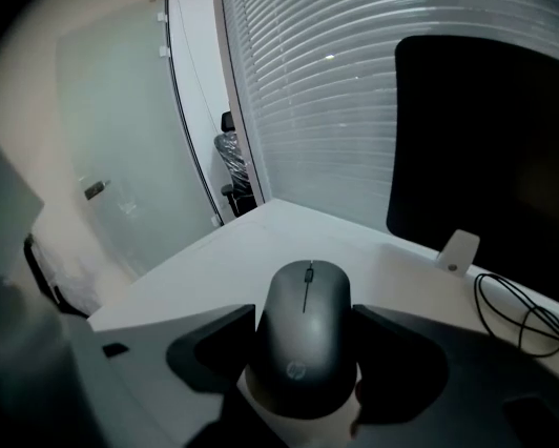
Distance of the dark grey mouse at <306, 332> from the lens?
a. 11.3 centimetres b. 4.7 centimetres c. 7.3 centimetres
c
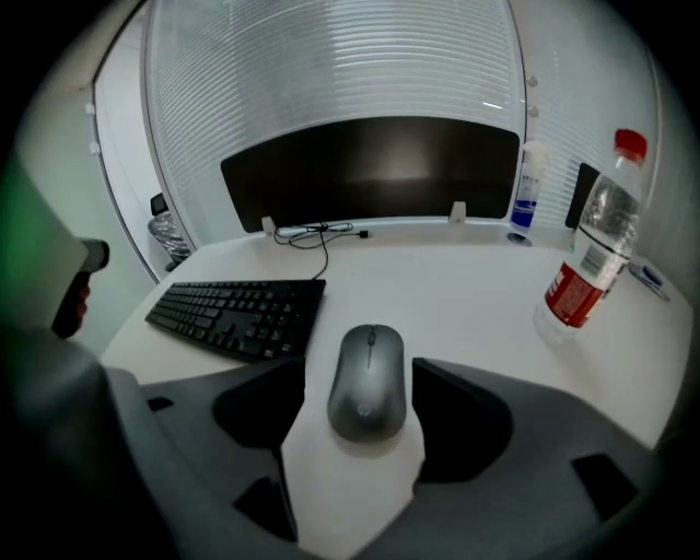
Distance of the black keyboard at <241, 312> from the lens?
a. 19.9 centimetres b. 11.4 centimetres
a
